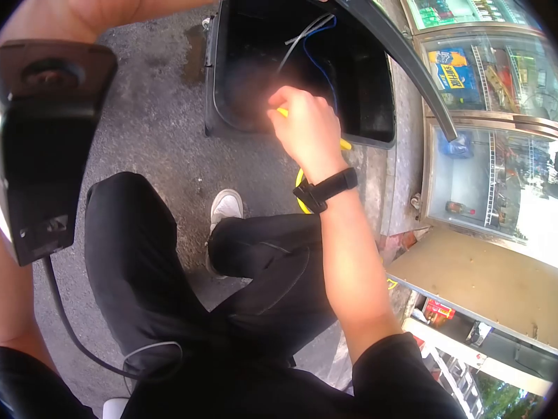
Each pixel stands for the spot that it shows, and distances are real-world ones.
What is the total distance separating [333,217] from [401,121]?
1134 mm

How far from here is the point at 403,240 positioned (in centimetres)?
128.5

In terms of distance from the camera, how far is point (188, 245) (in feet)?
2.06

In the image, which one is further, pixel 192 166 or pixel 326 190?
pixel 192 166

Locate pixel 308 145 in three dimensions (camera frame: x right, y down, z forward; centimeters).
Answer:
(3.3, -7.2, 23.3)

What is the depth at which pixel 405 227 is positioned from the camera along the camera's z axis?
48.42 inches

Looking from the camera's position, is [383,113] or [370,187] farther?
[370,187]

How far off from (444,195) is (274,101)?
5.044 ft

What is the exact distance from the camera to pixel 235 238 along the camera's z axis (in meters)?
0.51

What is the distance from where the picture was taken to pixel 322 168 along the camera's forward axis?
0.758 feet

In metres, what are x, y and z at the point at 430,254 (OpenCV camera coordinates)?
(1.085, 0.310, 1.231)

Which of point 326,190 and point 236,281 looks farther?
point 236,281

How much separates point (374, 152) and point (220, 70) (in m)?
0.97

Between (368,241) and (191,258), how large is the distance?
569 mm

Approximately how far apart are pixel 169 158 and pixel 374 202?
99.3 cm

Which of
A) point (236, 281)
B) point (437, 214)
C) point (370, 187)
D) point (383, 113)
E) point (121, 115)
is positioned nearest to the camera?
point (121, 115)

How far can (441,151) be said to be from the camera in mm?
1072

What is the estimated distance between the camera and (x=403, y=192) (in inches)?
44.06

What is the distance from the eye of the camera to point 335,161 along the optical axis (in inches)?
9.14

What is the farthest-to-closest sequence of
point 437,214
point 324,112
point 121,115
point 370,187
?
point 437,214 > point 370,187 > point 121,115 > point 324,112

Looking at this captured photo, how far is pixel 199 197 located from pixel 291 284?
420 millimetres

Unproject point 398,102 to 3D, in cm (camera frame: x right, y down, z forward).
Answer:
(68.7, -60.9, 97.3)

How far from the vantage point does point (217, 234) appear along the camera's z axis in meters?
0.55
